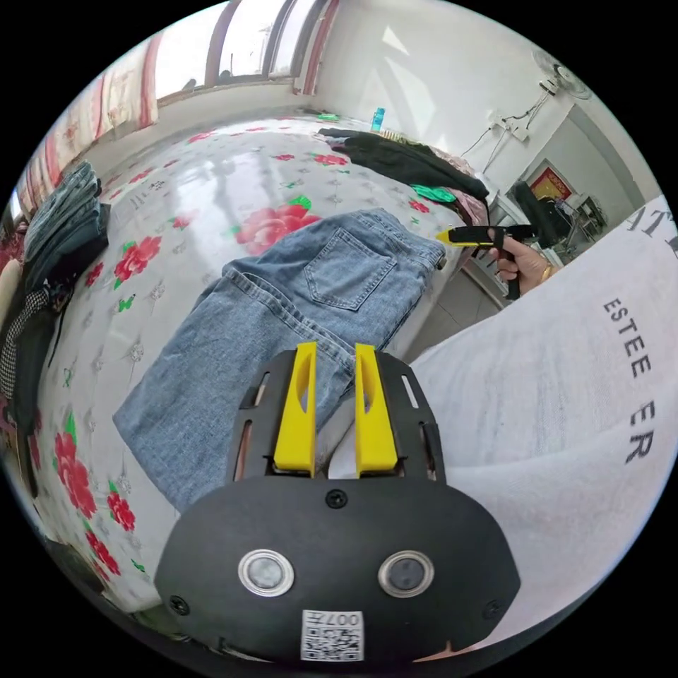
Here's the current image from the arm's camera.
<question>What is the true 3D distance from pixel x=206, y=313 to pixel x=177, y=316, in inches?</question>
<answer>3.0</answer>
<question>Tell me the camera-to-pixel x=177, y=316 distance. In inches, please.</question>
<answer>10.8</answer>
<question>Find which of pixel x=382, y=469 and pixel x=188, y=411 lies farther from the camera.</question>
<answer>pixel x=188, y=411</answer>
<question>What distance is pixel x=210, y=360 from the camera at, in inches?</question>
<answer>9.8</answer>
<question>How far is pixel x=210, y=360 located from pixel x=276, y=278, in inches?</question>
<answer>6.7</answer>
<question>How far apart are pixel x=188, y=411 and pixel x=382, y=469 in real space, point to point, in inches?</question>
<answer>11.0</answer>
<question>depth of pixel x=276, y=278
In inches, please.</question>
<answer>12.4</answer>
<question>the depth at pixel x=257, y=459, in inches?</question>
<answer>2.3</answer>
